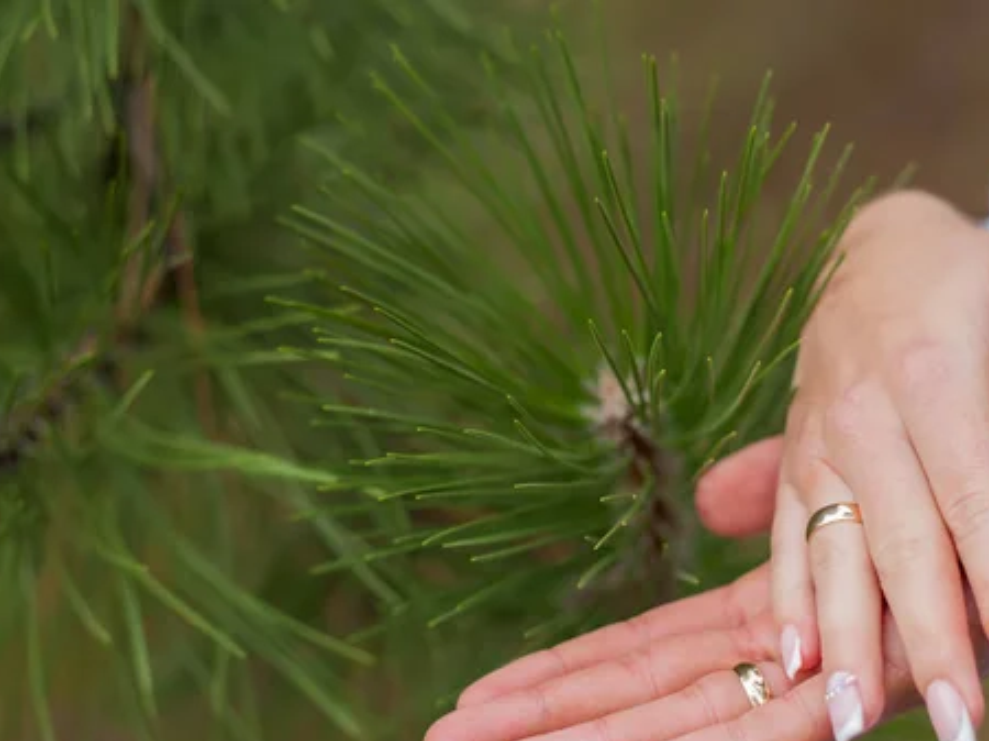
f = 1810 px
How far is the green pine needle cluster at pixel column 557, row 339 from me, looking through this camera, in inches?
15.6 inches
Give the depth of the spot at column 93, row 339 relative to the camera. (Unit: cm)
42.2 centimeters
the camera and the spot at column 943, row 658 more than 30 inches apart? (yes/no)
no
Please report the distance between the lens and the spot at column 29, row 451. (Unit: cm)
40.4 centimeters
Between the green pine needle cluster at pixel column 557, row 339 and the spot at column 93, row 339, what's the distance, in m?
0.111 meters
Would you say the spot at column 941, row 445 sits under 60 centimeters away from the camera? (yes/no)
yes
